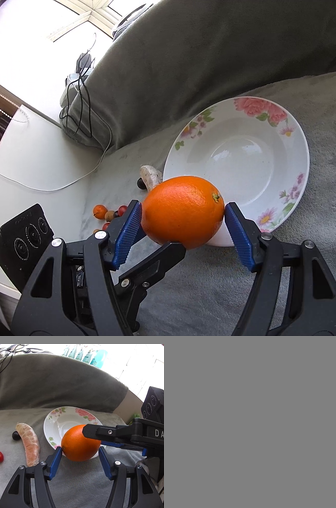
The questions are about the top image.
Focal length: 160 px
Let me know the depth of the surface at [289, 121]. 12.1cm
Of the two, the plate at [299, 145] and the surface at [49, 167], which one is farther back? The surface at [49, 167]
Is it the case that the surface at [269, 204] is closer to the camera than the surface at [91, 86]? Yes
Where along the depth axis is the surface at [204, 176], counting from the camera? 20.5cm
Tell me the distance from the camera to the surface at [279, 48]. 13.4cm
Give me the depth of the surface at [231, 135]. 19.4cm
